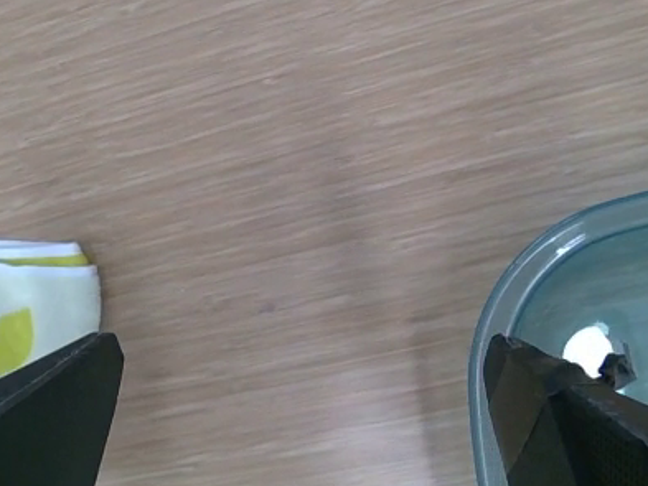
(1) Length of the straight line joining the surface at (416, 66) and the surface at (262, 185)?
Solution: about 0.105 m
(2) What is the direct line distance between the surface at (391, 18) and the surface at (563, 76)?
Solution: about 0.096 m
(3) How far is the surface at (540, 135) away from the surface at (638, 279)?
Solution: about 0.088 m
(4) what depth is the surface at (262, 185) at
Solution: about 0.362 m
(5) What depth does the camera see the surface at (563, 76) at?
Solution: about 0.342 m
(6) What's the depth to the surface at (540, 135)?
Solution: about 0.340 m
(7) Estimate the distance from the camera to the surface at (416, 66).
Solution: about 0.355 m
